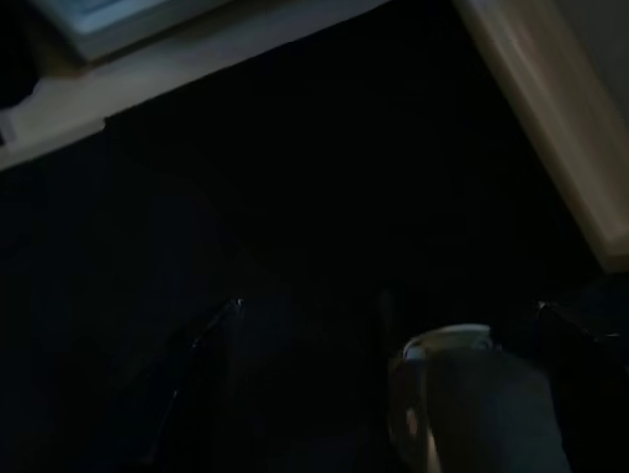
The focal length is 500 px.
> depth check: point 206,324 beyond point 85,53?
nope
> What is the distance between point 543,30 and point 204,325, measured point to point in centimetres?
40.4
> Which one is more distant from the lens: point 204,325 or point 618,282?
point 618,282
